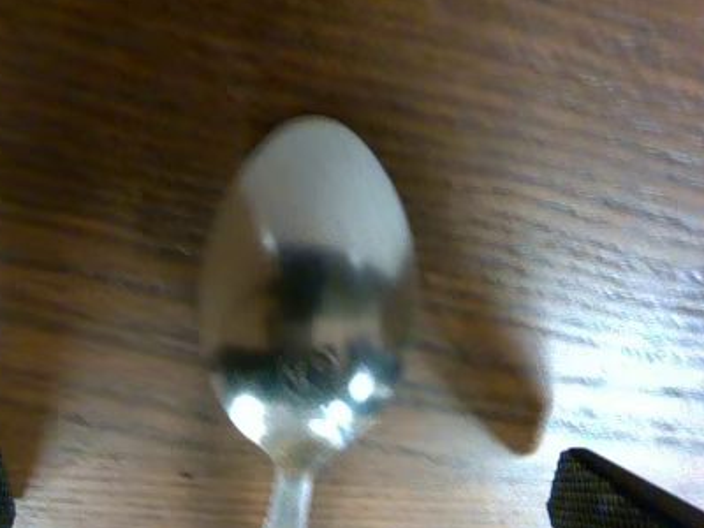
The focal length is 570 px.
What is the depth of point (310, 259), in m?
0.071
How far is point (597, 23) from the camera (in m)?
0.067
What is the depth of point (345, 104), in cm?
7.0
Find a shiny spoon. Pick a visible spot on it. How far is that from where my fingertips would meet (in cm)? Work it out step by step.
Where the fingertips would meet: at (279, 481), depth ≈ 9.5 cm
Shiny spoon: at (308, 275), depth ≈ 7.1 cm
Forward = object depth − fingertip depth = 7.1 − 9.5 = -2.4 cm
Right of the fingertips ≈ 0.4 cm
Down from the fingertips ≈ -3.4 cm
Straight-line distance = √(forward² + right² + down²) = √((-2.4)² + 0.4² + (-3.4)²) = 4.2 cm
